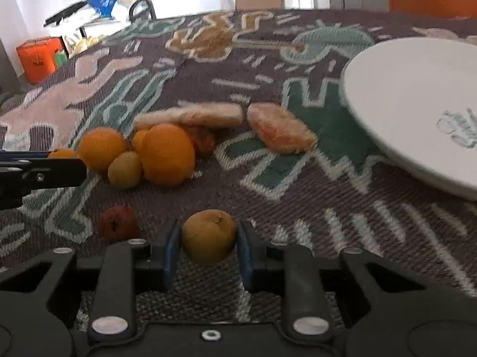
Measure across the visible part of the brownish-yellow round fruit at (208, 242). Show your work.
Actual span ≈ 2.1 cm
Endpoints: (207, 264), (210, 209)
Span in the image = √((210 - 207)² + (264 - 209)²) = 55 px
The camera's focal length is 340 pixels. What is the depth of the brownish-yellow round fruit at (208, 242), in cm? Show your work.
Distance = focal length · actual span / span in the image = 340 · 2.1 / 55 = 13.0 cm
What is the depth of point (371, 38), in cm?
35.5
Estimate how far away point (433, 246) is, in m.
0.16
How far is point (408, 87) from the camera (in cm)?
25.8
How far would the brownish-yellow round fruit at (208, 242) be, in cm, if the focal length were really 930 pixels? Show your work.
Distance = focal length · actual span / span in the image = 930 · 2.1 / 55 = 35.5 cm
